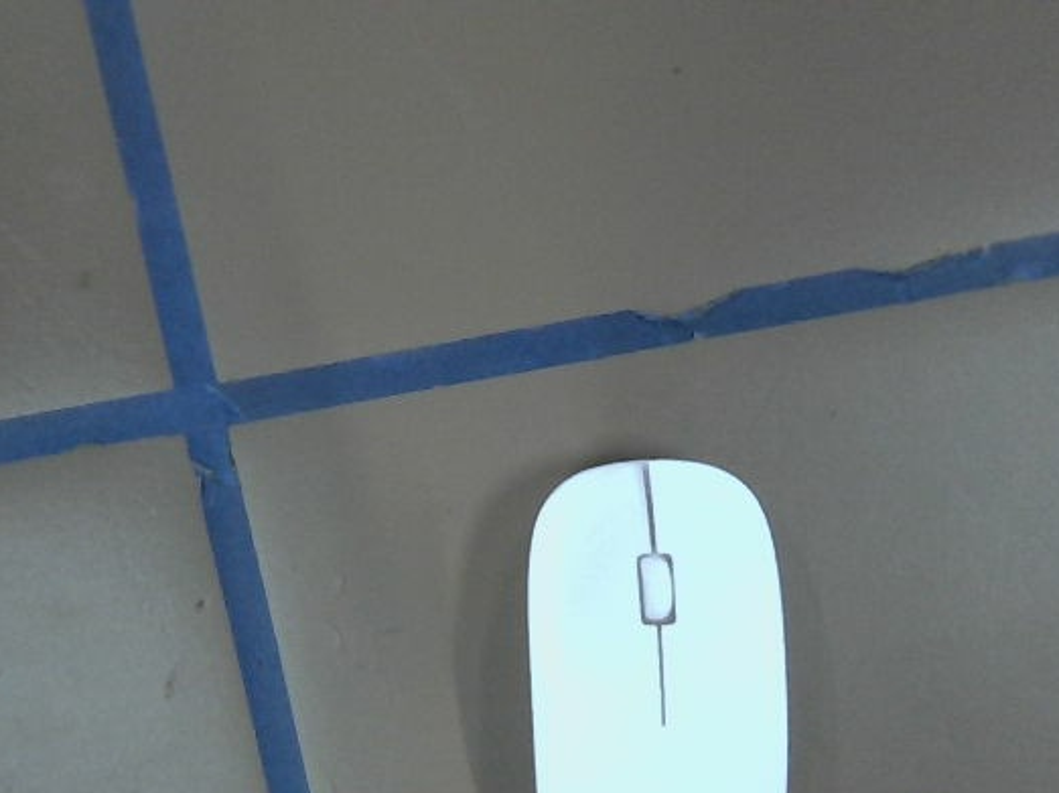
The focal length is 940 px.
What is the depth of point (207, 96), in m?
0.206
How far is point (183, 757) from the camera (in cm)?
22.9
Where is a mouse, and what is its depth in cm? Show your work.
Pixel: (656, 607)
Edge pixels: (532, 694), (785, 683)
Size in pixels = √((785 - 532)² + (694 - 683)²) = 253 px
Actual size ≈ 5.6 cm
Distance = focal length × actual size / size in pixels = 940 × 5.6 / 253 = 20.8 cm
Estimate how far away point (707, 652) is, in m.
0.206
